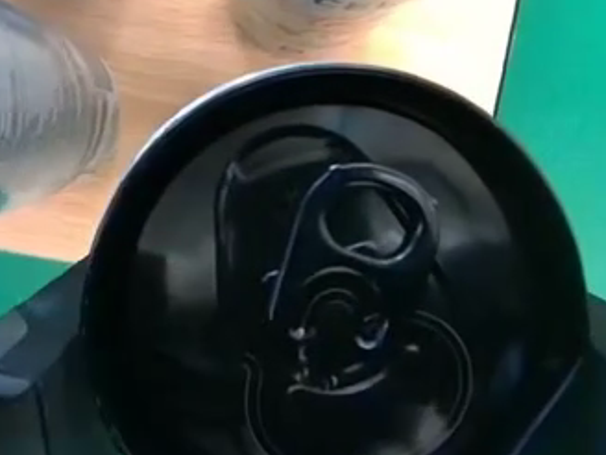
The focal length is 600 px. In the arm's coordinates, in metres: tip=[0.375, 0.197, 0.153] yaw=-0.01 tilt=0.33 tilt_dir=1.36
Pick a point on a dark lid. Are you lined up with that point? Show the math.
Dark lid: pixel (337, 285)
Where the gripper would land: (300, 261)
Error right in the image ≈ -0.001 m
Error up in the image ≈ 0.004 m
Image right, in the arm's axes = (cos(yaw), sin(yaw)) = (cos(-0.01), sin(-0.01)) = (1.000, -0.010)
Image up, in the arm's axes = (-sin(yaw), cos(yaw)) = (0.010, 1.000)
Move = error right × image right + error up × image up = -0.001 × (1.000, -0.010) + 0.004 × (0.010, 1.000) = (-0.001, 0.004) m
New position = tip + move = (0.375, 0.197) + (-0.001, 0.004) = (0.374, 0.201) m
Distance to move = √((-0.001)² + 0.004²) = 0.004 m
Lined up (within 0.02 m)? 0.004 < 0.02, so yes
